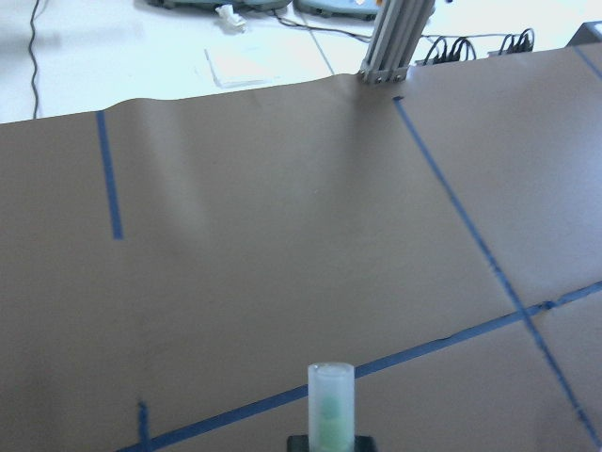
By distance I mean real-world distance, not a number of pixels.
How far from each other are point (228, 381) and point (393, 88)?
479 mm

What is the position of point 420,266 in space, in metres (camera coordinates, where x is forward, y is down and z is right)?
(0.500, 0.043, 0.136)

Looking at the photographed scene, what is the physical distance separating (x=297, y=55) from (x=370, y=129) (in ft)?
1.018

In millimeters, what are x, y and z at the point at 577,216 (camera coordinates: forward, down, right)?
(576, -16, 363)

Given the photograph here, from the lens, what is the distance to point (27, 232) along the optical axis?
1.488 feet

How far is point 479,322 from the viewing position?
1.545ft

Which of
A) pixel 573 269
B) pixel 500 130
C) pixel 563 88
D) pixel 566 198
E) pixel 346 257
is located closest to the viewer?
pixel 346 257

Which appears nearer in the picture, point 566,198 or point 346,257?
point 346,257

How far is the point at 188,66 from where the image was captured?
2.534 feet

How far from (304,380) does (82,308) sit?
22.3cm

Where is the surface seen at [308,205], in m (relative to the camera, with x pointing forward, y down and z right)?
(0.523, -0.027, 0.008)

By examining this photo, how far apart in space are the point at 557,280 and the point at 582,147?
25.5 centimetres

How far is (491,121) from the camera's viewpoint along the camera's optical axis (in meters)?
0.652

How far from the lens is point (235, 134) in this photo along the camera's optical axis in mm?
566

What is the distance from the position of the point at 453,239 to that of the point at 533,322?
12.4 cm

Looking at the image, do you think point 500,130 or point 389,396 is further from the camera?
point 500,130

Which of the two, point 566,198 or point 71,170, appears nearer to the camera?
point 71,170

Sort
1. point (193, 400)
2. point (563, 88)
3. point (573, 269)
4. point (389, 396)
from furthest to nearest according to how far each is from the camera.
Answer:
point (563, 88) > point (573, 269) > point (389, 396) > point (193, 400)

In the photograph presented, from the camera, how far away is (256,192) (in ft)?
1.714

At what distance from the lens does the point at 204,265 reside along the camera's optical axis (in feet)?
1.518

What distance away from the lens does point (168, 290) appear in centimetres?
44.2

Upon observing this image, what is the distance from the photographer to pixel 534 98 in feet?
2.281

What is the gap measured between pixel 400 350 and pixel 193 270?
22.7 centimetres
